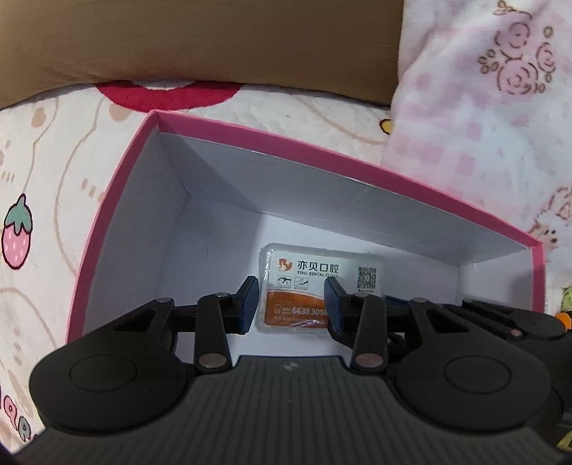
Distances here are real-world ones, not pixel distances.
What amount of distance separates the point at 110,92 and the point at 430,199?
0.334 m

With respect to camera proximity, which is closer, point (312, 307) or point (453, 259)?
point (312, 307)

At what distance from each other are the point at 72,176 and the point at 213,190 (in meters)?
0.162

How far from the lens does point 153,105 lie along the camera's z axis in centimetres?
23.5

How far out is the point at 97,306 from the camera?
0.102m

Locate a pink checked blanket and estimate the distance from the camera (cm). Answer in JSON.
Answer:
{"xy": [483, 106], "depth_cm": 14.0}

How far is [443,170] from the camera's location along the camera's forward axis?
0.171 metres

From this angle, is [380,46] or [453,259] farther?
[453,259]

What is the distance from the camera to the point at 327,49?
0.192 metres

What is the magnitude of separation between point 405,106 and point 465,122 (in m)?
0.049

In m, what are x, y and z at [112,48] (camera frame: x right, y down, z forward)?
(-0.178, -0.182, 0.179)

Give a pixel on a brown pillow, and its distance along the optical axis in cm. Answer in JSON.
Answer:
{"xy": [214, 42], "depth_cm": 19.0}

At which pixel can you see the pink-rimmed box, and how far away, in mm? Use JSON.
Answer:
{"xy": [286, 142], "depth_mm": 120}

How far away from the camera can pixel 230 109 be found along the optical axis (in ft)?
0.819

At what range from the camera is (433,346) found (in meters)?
0.063

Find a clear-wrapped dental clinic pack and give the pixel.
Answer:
[314,286]

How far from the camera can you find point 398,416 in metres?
0.042

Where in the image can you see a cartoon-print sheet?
(54,160)

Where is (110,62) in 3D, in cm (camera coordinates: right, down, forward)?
(-18.9, -17.6, 19.4)

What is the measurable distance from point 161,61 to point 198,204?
15.4 centimetres

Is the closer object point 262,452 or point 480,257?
point 262,452

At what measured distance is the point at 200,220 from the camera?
0.212 meters
